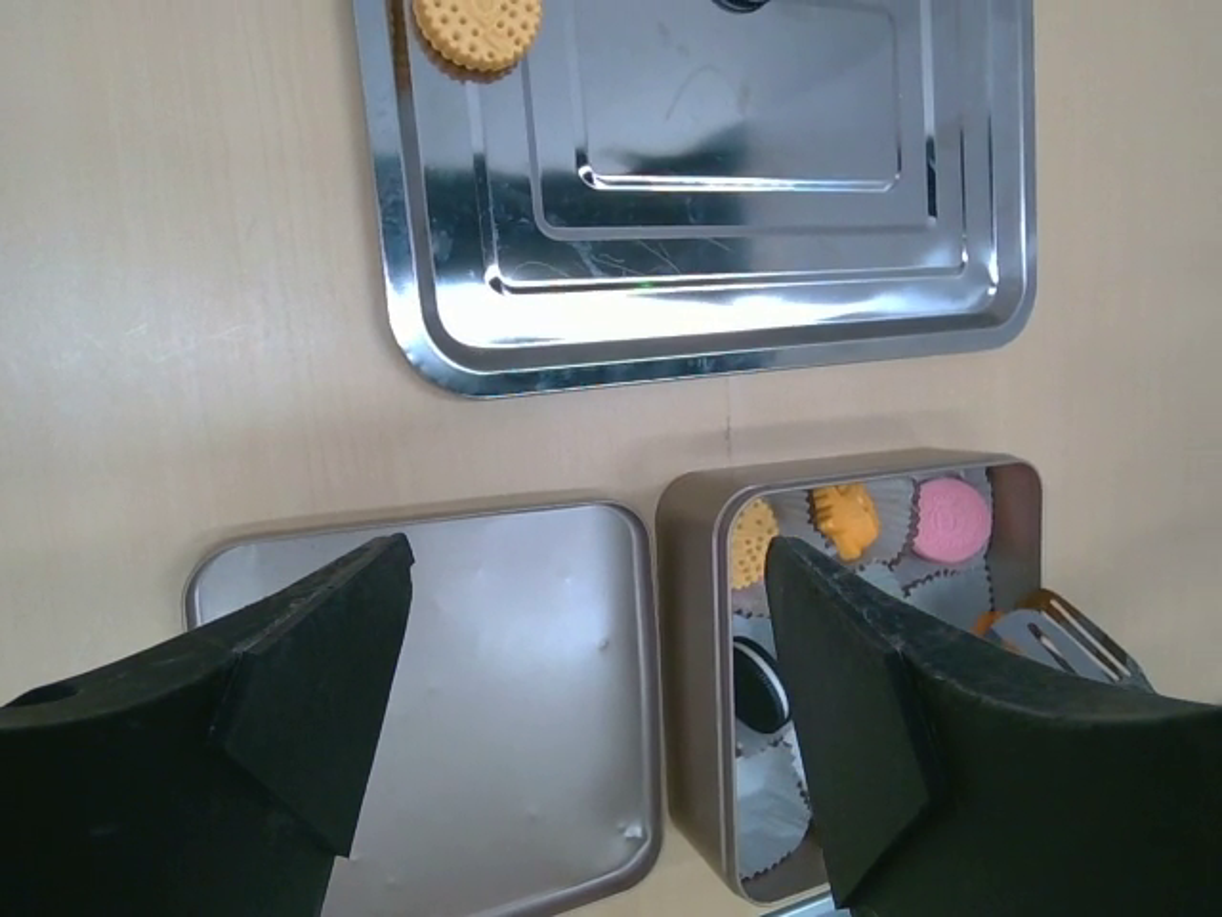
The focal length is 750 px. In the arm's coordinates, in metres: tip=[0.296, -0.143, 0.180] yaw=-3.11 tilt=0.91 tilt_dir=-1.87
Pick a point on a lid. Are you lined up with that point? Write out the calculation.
Lid: pixel (461, 726)
Going straight down, the gripper lands at: (441, 493)
Error right in the picture ≈ 0.007 m
Error up in the picture ≈ -0.100 m
Picture right, in the arm's axes = (cos(yaw), sin(yaw)) = (cos(-3.11), sin(-3.11)) = (-1.000, -0.032)
Picture up, in the arm's axes = (-sin(yaw), cos(yaw)) = (0.032, -1.000)
Move = error right × picture right + error up × picture up = 0.007 × (-1.000, -0.032) + (-0.100) × (0.032, -1.000) = (-0.010, 0.100) m
Target = tip + move = (0.296, -0.143) + (-0.010, 0.100) = (0.286, -0.043) m
Length of the move = √((-0.010)² + 0.100²) = 0.100 m
Lined up (within 0.02 m)? 0.100 ≥ 0.02, so no
